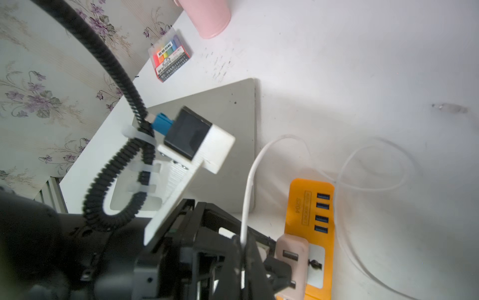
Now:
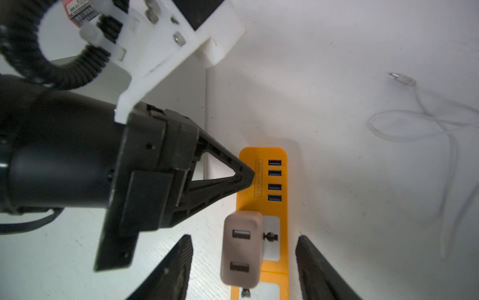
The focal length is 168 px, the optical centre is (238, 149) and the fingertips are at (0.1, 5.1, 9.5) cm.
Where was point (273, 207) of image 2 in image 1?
[319, 237]
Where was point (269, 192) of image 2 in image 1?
[316, 222]
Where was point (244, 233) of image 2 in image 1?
[293, 255]
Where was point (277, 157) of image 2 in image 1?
[326, 191]
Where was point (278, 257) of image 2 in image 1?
[321, 285]
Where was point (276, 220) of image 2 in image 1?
[322, 250]
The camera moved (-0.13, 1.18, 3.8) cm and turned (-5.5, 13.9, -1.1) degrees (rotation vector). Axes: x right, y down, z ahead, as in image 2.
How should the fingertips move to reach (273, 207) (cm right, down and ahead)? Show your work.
In image 1: (319, 237)
Lens distortion: small
Without the rotation = (319, 237) rotated by (5.5, -13.9, 1.1) degrees = (270, 213)
Shift in y = 213 − 207 = 6 px, too small to triangulate
Depth ≈ 16.0 cm
Right of the camera ≈ 3.2 cm
Down from the camera ≈ 5.2 cm
Offset = (right, down, depth) − fingertips = (3.2, 5.2, 16.0) − (0.1, 5.1, 9.5) = (3.1, 0.1, 6.5) cm
If I closed now, would that point be between the fingertips? no
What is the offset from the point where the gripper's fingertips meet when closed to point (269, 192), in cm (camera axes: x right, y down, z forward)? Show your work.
In image 1: (316, 222)
Lens distortion: small
Without the rotation = (316, 222) rotated by (5.5, -13.9, 1.1) degrees = (268, 200)
Shift in y = 200 − 192 = 8 px, too small to triangulate
Depth ≈ 16.4 cm
Right of the camera ≈ 3.0 cm
Down from the camera ≈ 3.9 cm
Offset = (right, down, depth) − fingertips = (3.0, 3.9, 16.4) − (0.1, 5.1, 9.5) = (2.9, -1.2, 6.9) cm
If I closed now, would that point be between the fingertips? no
